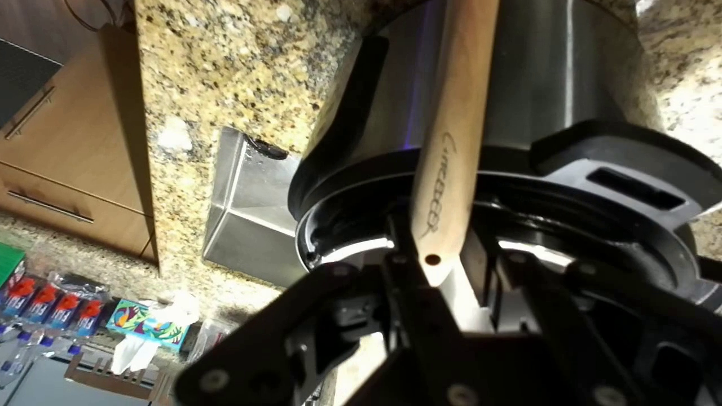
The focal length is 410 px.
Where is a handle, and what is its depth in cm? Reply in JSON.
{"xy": [444, 181], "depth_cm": 14.6}
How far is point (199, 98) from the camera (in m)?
0.465
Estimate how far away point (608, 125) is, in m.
0.153
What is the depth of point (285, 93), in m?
0.430
